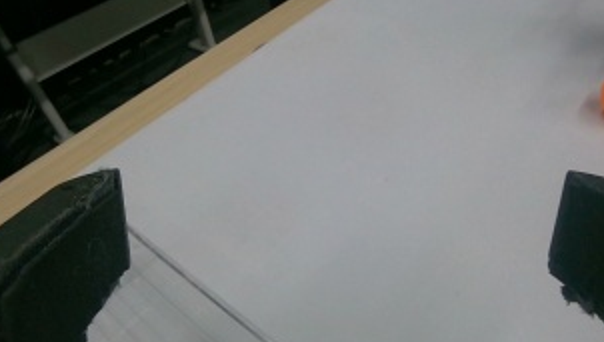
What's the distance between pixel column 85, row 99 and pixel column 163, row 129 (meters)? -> 1.630 m
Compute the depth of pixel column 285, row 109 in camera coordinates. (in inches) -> 16.9 in
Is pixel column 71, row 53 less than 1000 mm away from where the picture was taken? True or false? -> false
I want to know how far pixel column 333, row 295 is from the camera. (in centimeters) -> 27.5 cm
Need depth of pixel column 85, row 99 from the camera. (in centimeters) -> 183.9 cm
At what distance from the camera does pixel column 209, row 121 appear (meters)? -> 0.434 m
